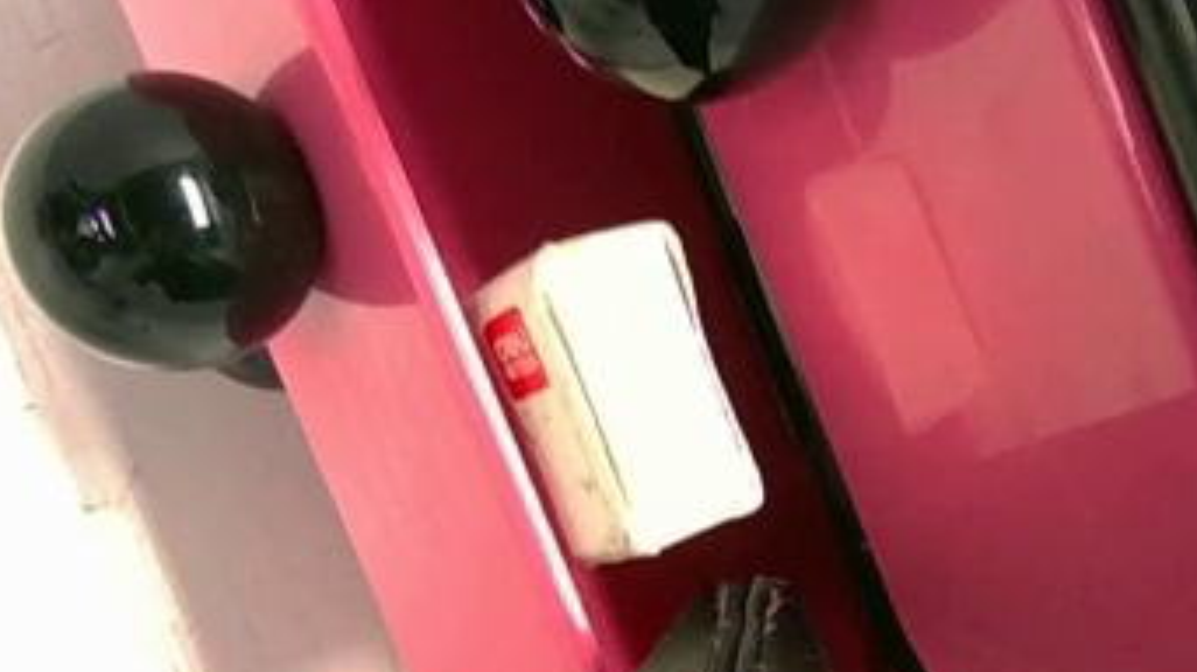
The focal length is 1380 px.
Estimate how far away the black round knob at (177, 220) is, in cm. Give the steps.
Actual size ≈ 3.0 cm
Edge pixels: (18, 279), (304, 175)
Apparent size = √((304 - 18)² + (279 - 175)²) = 304 px
Depth = focal length × actual size / apparent size = 1380 × 3.0 / 304 = 13.6 cm
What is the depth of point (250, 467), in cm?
23.2
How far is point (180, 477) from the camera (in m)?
0.225
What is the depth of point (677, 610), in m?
0.143
